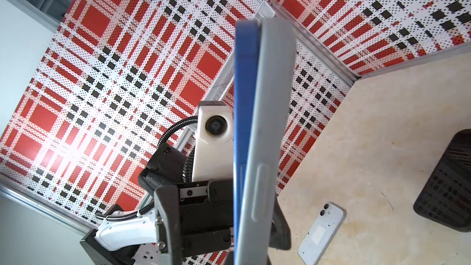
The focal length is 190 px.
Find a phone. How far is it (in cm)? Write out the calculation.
Position in the image: (323, 231)
Edge pixels: (303, 262), (337, 206)
Size in the image = sqrt((337 - 303)^2 + (262 - 206)^2) = 66 px
Real size: about 14.7 cm
Depth = focal length * real size / size in the image = 190 * 14.7 / 66 = 42.3 cm
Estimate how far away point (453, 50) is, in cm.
44.0
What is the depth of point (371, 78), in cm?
63.9
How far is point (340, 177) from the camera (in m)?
0.515
